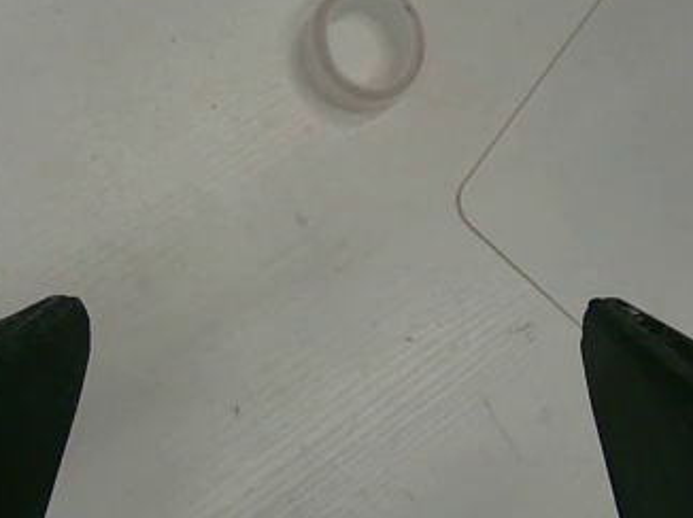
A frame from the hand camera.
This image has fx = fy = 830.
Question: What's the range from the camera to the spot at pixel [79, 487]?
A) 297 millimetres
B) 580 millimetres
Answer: A) 297 millimetres

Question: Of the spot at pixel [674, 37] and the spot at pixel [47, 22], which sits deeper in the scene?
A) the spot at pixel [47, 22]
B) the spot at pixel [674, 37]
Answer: B) the spot at pixel [674, 37]

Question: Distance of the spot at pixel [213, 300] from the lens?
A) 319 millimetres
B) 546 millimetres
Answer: A) 319 millimetres

